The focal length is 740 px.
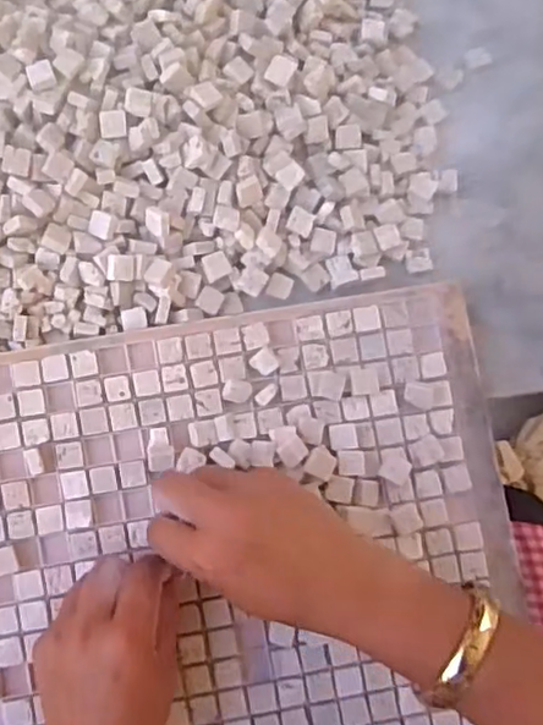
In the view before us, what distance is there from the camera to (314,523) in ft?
1.216

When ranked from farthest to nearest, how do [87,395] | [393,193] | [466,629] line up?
1. [393,193]
2. [87,395]
3. [466,629]

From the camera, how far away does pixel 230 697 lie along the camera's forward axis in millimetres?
424

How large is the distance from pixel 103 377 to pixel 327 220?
6.81 inches

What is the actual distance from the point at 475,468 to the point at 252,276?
0.580ft

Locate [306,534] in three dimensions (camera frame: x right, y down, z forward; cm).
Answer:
(1.4, 8.5, 36.8)

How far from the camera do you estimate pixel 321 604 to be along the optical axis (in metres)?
0.365

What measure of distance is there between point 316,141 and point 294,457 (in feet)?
0.669

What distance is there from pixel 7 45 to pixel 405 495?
363 millimetres

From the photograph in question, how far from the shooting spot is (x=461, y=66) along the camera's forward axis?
54.4cm

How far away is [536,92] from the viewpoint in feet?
1.810

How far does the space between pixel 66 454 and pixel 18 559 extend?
68mm

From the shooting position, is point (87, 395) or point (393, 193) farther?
point (393, 193)

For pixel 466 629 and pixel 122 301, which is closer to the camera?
pixel 466 629

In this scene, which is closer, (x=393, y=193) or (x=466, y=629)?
(x=466, y=629)

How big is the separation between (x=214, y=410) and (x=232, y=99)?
0.634 ft

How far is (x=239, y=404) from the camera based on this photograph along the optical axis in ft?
1.468

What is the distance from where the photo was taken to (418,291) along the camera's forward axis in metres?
0.480

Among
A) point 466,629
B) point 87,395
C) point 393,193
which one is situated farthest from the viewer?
point 393,193

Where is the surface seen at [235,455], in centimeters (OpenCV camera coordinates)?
(-2.4, 5.6, 44.2)

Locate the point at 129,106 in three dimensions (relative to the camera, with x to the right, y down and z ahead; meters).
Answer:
(-0.089, -0.154, 0.445)

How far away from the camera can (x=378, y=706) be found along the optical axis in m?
0.440

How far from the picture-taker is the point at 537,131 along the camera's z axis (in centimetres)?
54.3
